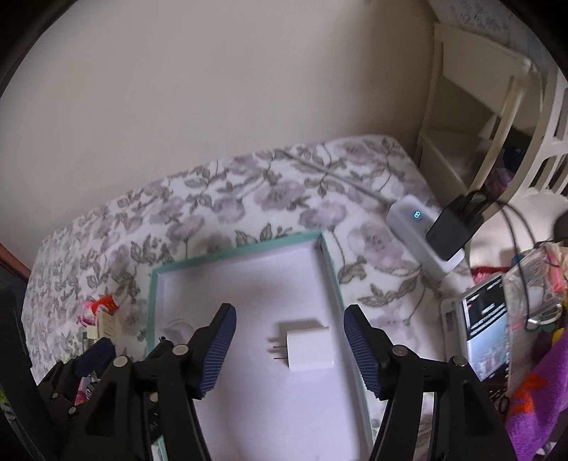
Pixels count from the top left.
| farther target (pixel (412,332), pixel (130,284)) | pixel (130,284) |
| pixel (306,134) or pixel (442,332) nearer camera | pixel (442,332) |
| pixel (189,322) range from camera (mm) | 245 |
